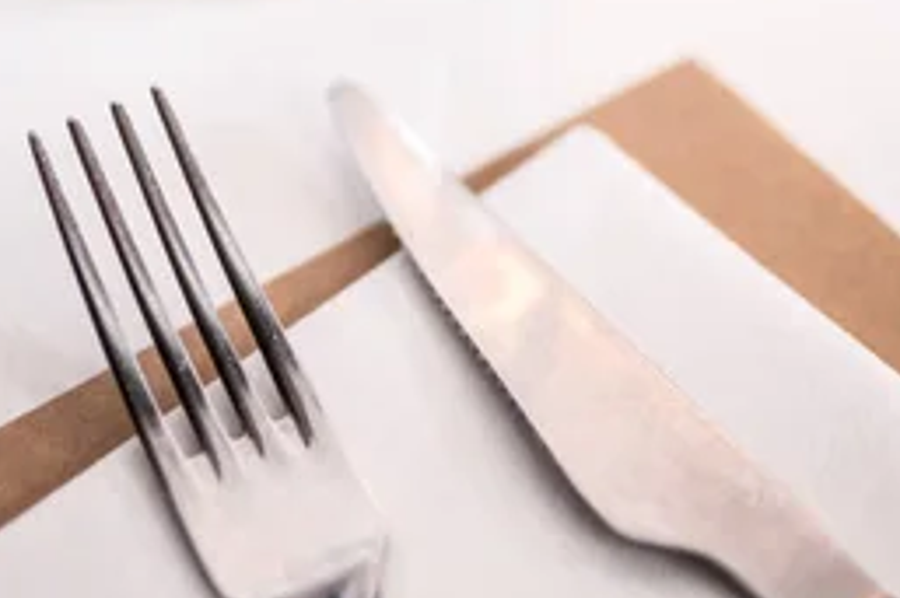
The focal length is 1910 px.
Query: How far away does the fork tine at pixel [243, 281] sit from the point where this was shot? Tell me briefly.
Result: Estimated at 21.0 cm.
